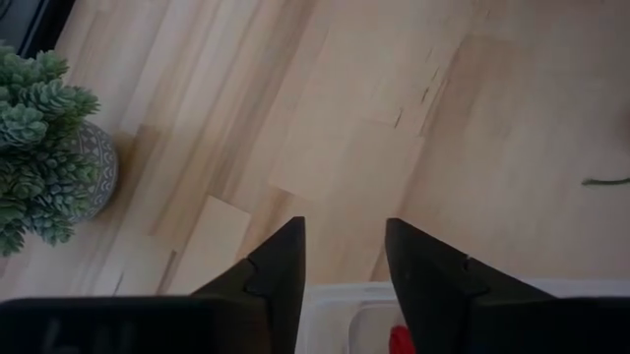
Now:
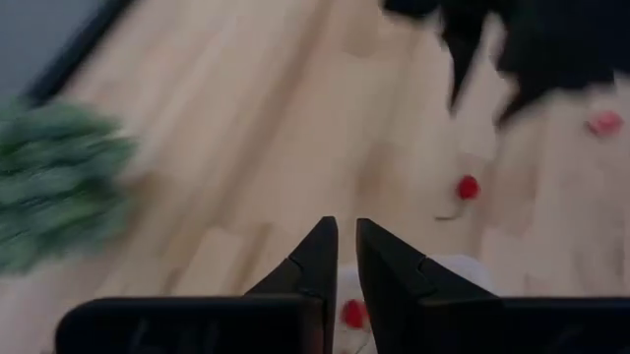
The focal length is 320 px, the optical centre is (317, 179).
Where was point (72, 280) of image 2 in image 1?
[76, 257]
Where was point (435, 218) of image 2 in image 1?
[586, 183]
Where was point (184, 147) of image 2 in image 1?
[179, 86]
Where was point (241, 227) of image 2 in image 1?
[248, 196]
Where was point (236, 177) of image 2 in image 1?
[242, 123]
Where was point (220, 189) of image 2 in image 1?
[222, 142]
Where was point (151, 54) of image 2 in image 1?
out of view
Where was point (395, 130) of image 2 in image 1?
[503, 14]
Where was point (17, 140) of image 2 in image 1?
out of view
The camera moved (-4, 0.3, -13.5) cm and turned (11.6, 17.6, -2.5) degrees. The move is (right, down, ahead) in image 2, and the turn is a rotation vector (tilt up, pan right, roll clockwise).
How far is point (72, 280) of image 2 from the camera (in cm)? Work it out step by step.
In image 1: (76, 257)
Lens distortion: small
Corrected for the turn = (76, 257) rotated by (-11.6, -17.6, 2.5) degrees = (-180, 360)
Shift in x = -180 - 72 = -252 px
Pixels from centre = -180 - 317 = -497 px
Depth = (focal length * move right - pixels from centre * move ahead) / shift = (320 * (-4) - (-497) * (-13.5)) / (-252) = (-1280 - 6709.5) / (-252) = -7989.5 / (-252) = 31.7 cm
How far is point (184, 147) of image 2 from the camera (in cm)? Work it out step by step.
In image 1: (179, 86)
Lens distortion: small
Corrected for the turn = (179, 86) rotated by (-11.6, -17.6, 2.5) degrees = (54, 133)
Shift in x = 54 - 184 = -130 px
Pixels from centre = 54 - 317 = -263 px
Depth = (focal length * move right - pixels from centre * move ahead) / shift = (320 * (-4) - (-263) * (-13.5)) / (-130) = (-1280 - 3550.5) / (-130) = -4830.5 / (-130) = 37.2 cm
